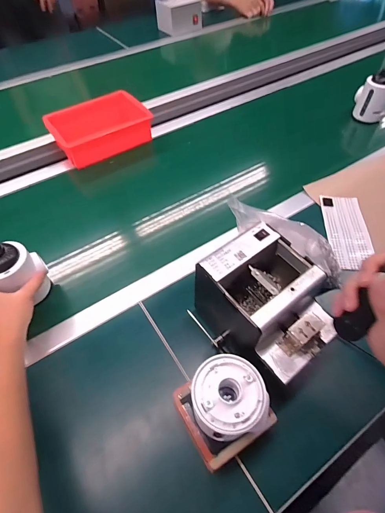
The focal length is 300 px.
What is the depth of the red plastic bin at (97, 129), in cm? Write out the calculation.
Opposite edges: (56, 144), (151, 113)
True size ≈ 27.3 cm
Size in the image = √((151 − 56)² + (144 − 113)²) = 100 px
Distance from the camera = focal length × true size ÷ size in the image = 300 × 27.3 ÷ 100 = 81.9 cm
